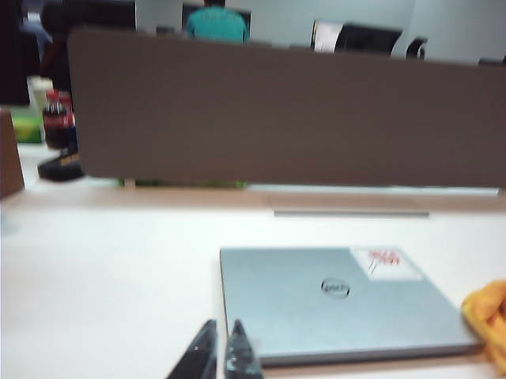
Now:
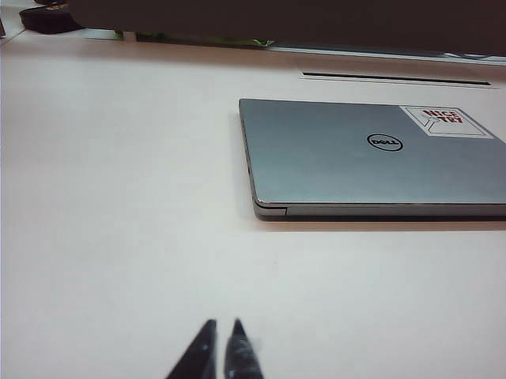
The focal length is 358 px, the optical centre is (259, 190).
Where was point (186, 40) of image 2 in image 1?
[177, 184]
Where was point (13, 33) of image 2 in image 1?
[31, 184]
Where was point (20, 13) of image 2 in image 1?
[38, 167]
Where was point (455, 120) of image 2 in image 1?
[394, 260]
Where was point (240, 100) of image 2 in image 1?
[220, 250]
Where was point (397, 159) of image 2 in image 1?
[344, 305]
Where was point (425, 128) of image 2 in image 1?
[369, 271]
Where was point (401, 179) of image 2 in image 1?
[346, 327]
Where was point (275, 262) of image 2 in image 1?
out of view
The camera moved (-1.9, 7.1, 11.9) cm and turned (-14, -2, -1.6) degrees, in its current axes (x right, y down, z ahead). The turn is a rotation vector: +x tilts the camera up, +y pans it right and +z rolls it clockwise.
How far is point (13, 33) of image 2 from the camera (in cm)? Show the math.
In image 1: (31, 184)
Lens distortion: small
Corrected for the turn = (31, 184) rotated by (14, 2, 1.6) degrees = (42, 89)
Shift in y = 89 - 33 = 56 px
Pixels from centre = 89 - 190 = -101 px
Depth = (focal length × move down - pixels from centre × move ahead) / shift = (358 × 7.1 - (-101) × 11.9) / 56 = (2541.8 - (-1201.9)) / 56 = 3743.7 / 56 = 66.9 cm
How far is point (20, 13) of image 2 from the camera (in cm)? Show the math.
In image 1: (38, 167)
Lens distortion: small
Corrected for the turn = (38, 167) rotated by (14, 2, 1.6) degrees = (47, 71)
Shift in y = 71 - 13 = 58 px
Pixels from centre = 71 - 190 = -119 px
Depth = (focal length × move down - pixels from centre × move ahead) / shift = (358 × 7.1 - (-119) × 11.9) / 58 = (2541.8 - (-1416.1)) / 58 = 3957.9 / 58 = 68.2 cm
